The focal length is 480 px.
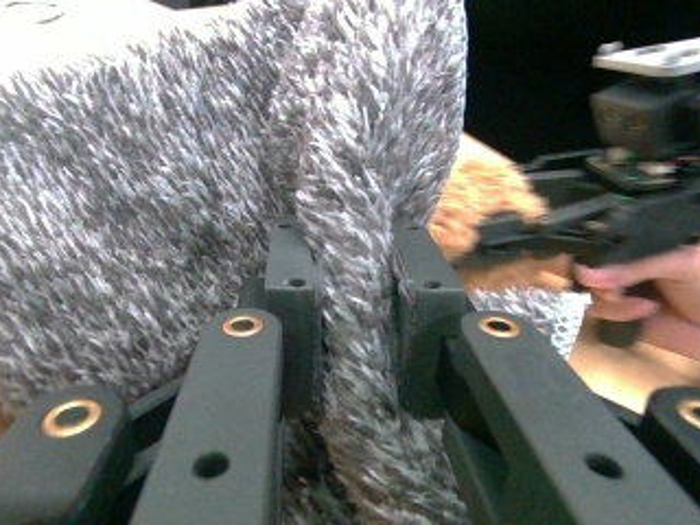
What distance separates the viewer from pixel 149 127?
5.43 inches

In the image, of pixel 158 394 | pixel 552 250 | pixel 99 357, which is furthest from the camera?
pixel 552 250

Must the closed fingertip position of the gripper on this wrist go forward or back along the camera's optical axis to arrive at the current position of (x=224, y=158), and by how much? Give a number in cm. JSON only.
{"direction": "forward", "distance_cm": 3.9}

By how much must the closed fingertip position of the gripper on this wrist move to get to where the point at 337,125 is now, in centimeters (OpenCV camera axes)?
(0.1, -2.4, -0.8)

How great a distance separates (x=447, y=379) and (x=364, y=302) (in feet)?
0.07

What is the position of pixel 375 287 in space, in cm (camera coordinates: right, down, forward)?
(0.5, 0.5, 9.3)

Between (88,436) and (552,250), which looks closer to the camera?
(88,436)

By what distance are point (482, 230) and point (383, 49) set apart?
0.455 ft

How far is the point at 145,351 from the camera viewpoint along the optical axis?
0.424 ft

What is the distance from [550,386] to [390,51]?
7.6 cm

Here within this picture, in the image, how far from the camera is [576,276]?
257mm

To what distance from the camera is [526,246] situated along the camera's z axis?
23.0 centimetres

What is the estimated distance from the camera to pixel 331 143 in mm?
99

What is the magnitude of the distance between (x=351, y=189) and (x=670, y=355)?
0.32 metres

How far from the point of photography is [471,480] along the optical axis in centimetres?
7.0

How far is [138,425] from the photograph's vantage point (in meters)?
0.07

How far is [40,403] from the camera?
0.06 metres

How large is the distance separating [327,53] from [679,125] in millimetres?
200

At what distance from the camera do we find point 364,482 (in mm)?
92

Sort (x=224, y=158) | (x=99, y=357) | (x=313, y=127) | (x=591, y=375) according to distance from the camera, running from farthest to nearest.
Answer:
(x=591, y=375) → (x=224, y=158) → (x=99, y=357) → (x=313, y=127)

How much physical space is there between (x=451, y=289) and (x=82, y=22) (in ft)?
1.72

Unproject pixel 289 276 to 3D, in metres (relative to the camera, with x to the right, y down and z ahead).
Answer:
(-0.011, 0.003, 0.086)

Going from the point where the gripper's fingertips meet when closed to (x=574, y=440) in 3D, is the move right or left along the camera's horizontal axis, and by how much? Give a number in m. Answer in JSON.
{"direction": "right", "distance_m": 0.029}

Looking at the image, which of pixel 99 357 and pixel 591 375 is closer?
pixel 99 357

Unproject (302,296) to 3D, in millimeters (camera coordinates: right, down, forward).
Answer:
(-8, 6, 83)

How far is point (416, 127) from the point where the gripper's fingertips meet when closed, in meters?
0.03

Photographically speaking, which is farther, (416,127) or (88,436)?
(416,127)
